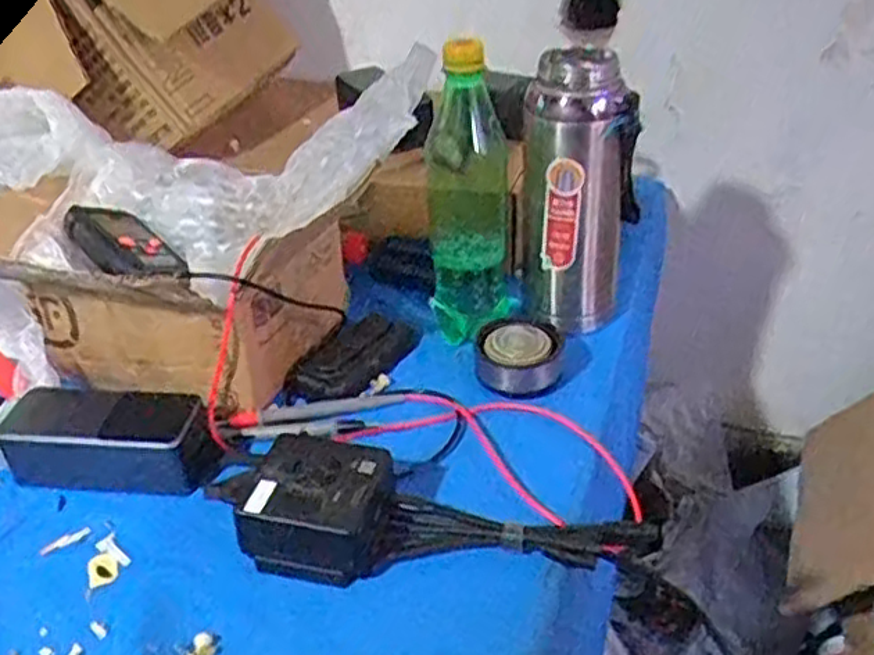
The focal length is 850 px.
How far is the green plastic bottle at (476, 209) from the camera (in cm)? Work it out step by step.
Edges: (453, 38), (470, 338)
Real size: about 23.8 cm
Size in pixels = sqrt((470 - 453)^2 + (338 - 38)^2) = 300 px
Depth = focal length * real size / size in pixels = 850 * 23.8 / 300 = 67.4 cm
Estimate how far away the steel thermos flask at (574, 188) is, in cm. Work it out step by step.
Edges: (581, 45), (581, 332)
Real size: about 22.8 cm
Size in pixels = 332 - 45 = 287 px
Depth = focal length * real size / size in pixels = 850 * 22.8 / 287 = 67.5 cm
